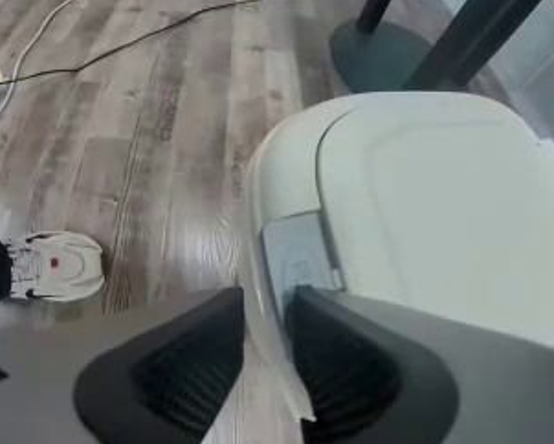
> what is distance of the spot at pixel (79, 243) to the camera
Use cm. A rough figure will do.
Somewhere near 44 centimetres.
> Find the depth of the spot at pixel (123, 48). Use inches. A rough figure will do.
Close to 23 inches.
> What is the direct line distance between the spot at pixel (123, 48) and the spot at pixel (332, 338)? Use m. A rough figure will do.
Approximately 0.83 metres.
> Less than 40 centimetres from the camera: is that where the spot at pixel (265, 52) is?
nope
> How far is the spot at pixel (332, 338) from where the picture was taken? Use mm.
Its depth is about 81 millimetres.
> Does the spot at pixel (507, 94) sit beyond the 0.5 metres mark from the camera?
yep
